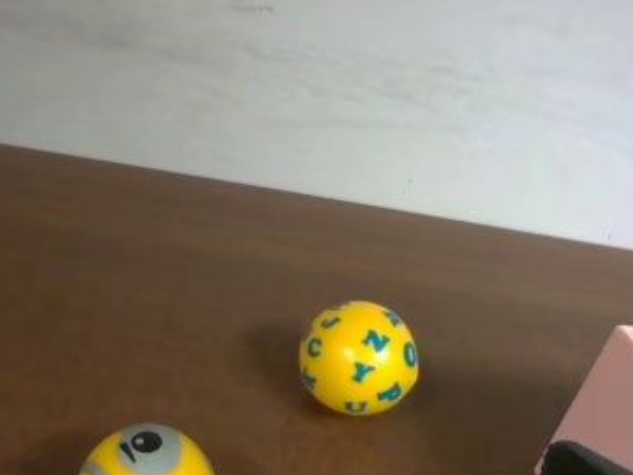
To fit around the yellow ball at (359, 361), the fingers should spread 63 millimeters.
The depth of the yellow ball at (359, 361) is 319 millimeters.
